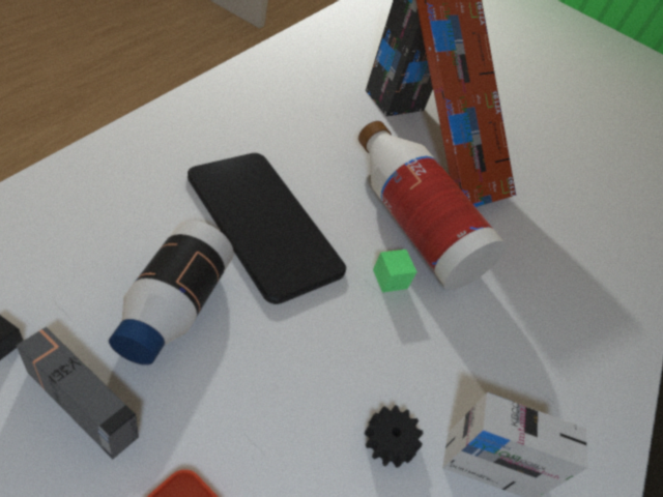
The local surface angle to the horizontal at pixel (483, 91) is 41 degrees.
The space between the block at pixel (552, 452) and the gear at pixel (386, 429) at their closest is 2.0 cm.
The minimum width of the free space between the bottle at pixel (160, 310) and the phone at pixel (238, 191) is 1.4 cm.
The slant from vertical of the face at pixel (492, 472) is 0 degrees.
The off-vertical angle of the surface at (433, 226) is 33 degrees.
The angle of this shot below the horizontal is 48 degrees.
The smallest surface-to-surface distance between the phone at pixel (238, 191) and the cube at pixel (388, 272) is 2.5 cm.
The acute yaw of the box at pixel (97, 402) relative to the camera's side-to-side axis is 40 degrees.
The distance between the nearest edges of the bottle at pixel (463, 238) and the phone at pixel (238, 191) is 6.3 cm.
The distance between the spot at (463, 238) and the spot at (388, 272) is 6.5 cm.
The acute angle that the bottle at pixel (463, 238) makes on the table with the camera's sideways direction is 61 degrees.
